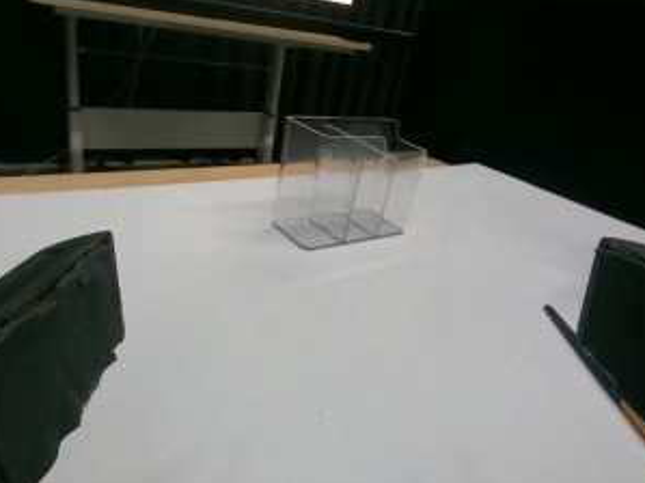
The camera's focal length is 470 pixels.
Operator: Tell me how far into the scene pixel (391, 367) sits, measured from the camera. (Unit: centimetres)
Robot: Close to 29.0 centimetres.
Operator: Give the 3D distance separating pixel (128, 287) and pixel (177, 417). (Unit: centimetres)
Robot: Around 12.0 centimetres, point to point.
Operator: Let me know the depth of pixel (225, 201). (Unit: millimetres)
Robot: Close to 474 millimetres.
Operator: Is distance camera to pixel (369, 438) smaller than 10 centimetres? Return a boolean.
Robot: False
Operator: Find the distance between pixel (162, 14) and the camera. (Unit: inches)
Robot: Maybe 48.8 inches.
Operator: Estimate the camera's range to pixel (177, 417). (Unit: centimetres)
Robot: The depth is 22.7 centimetres.
